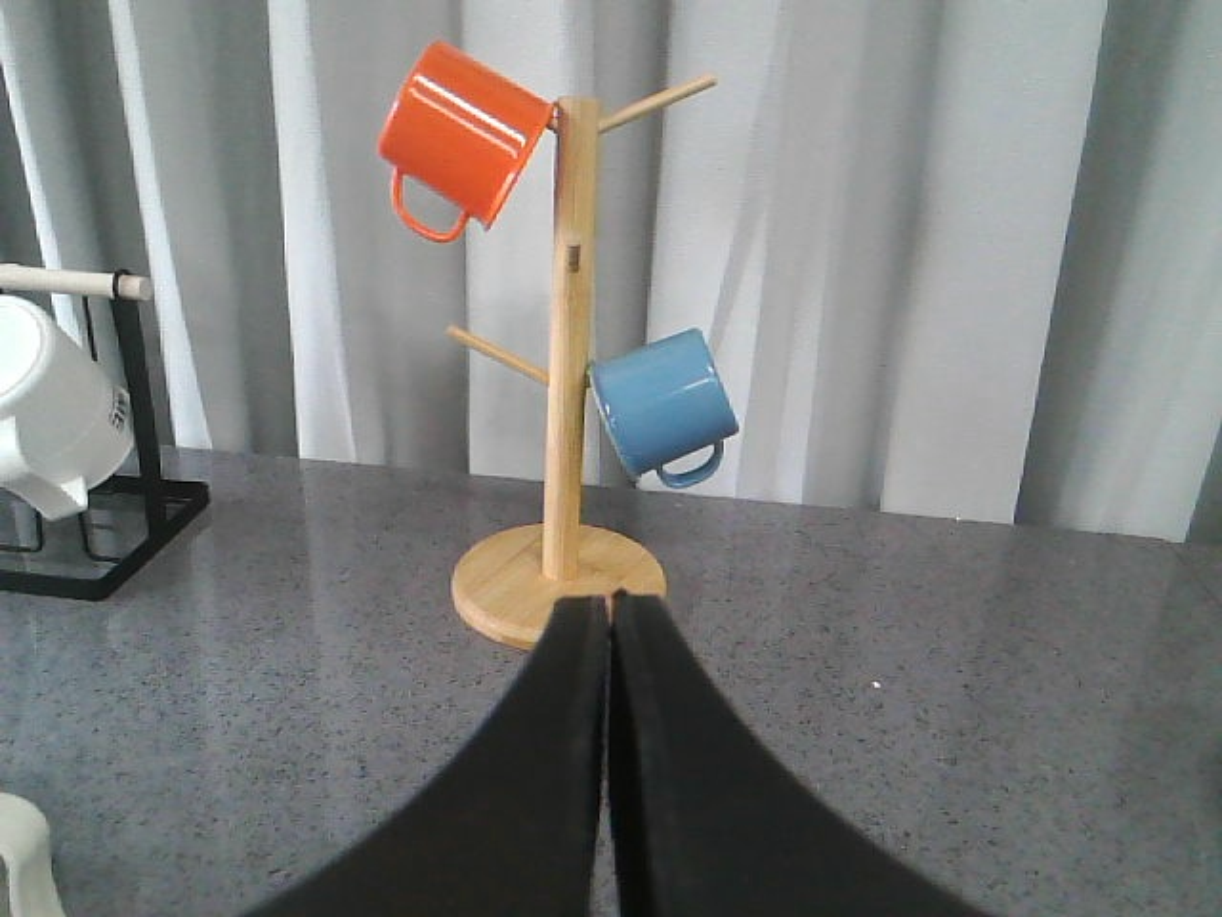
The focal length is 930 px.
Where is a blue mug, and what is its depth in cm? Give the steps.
Position in the image: (659, 396)
Opposite edges: (609, 437), (724, 391)
Apparent size = √((724 - 609)² + (437 - 391)²) = 124 px
Real size ≈ 6.8 cm
Distance from the camera = focal length · real size / apparent size = 930 · 6.8 / 124 = 51.0 cm
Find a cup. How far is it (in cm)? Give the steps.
Position in the image: (65, 419)
Opposite edges: (66, 335), (66, 516)
Apparent size = 516 - 335 = 181 px
Real size ≈ 10.0 cm
Distance from the camera = focal length · real size / apparent size = 930 · 10.0 / 181 = 51.4 cm
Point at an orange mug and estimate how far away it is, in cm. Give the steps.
Position in the image: (464, 128)
Opposite edges: (390, 114), (511, 183)
Apparent size = √((511 - 390)² + (183 - 114)²) = 139 px
Real size ≈ 6.8 cm
Distance from the camera = focal length · real size / apparent size = 930 · 6.8 / 139 = 45.5 cm
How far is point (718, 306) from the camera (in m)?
0.650
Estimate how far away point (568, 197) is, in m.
0.484
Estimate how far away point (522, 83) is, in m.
0.625
